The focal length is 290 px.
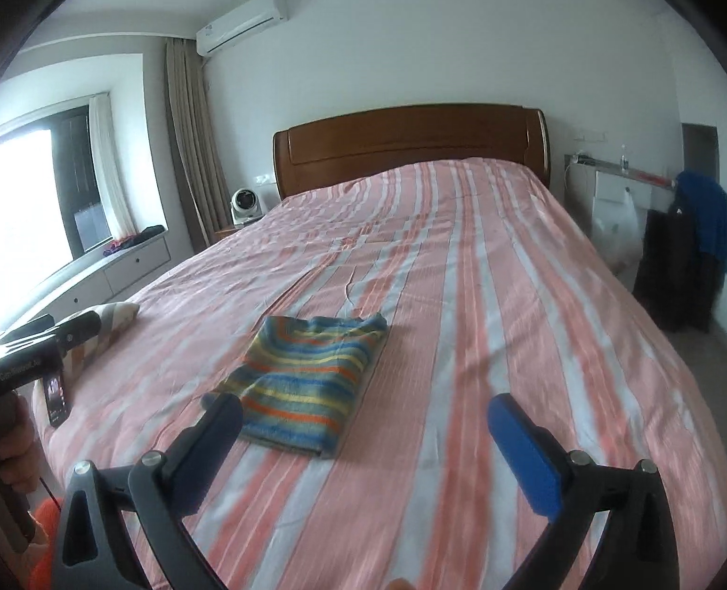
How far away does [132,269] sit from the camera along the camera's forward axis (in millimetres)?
1687

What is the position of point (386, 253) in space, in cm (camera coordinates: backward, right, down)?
(-79.7, 6.4, -11.4)

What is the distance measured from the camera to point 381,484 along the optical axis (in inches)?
9.15

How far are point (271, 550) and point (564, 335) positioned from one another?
1.557ft

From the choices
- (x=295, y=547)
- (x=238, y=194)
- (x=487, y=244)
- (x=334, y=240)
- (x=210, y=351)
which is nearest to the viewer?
(x=295, y=547)

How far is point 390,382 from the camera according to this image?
1.188 ft

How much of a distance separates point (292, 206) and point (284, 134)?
63.5cm

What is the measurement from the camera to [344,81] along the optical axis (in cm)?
163.1

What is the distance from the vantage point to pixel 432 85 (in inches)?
58.77

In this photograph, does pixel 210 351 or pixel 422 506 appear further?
pixel 210 351

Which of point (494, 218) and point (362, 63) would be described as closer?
point (494, 218)

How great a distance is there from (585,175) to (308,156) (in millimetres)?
1761

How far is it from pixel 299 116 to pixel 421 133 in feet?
3.10

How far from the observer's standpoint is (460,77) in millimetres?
1408

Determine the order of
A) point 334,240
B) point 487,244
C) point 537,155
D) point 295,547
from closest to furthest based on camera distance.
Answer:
1. point 295,547
2. point 487,244
3. point 334,240
4. point 537,155

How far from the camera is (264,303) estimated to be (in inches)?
24.13

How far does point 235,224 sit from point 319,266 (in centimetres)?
171.7

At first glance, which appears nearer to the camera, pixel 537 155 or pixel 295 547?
pixel 295 547

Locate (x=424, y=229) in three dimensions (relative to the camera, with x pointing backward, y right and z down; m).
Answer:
(-0.969, 0.207, -0.227)

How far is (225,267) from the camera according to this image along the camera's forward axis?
0.89 meters

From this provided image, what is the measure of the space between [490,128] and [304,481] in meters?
1.86

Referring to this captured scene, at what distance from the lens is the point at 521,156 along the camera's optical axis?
1416 millimetres

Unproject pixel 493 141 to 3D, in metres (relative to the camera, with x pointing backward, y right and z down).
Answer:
(-1.441, 0.774, -0.928)
